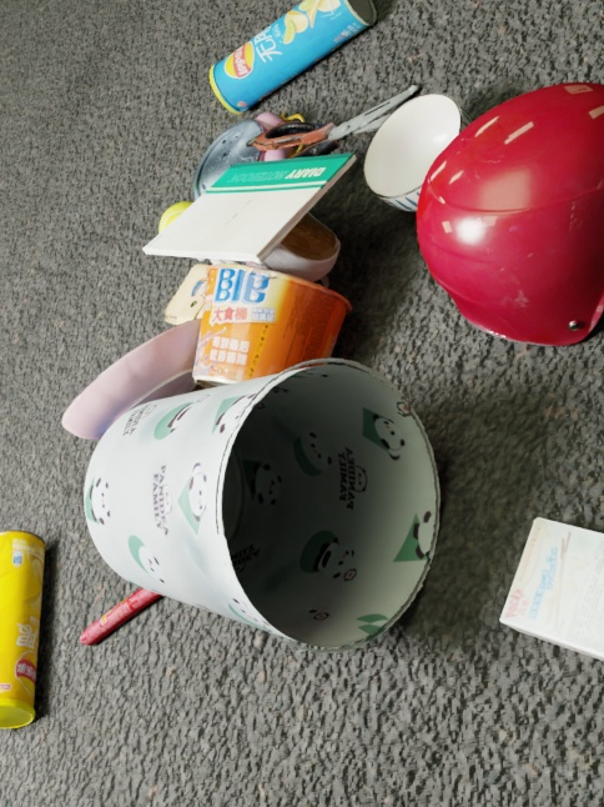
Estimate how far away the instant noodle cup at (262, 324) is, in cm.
112.4
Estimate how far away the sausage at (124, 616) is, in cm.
119.6
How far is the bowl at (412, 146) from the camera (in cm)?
111.7
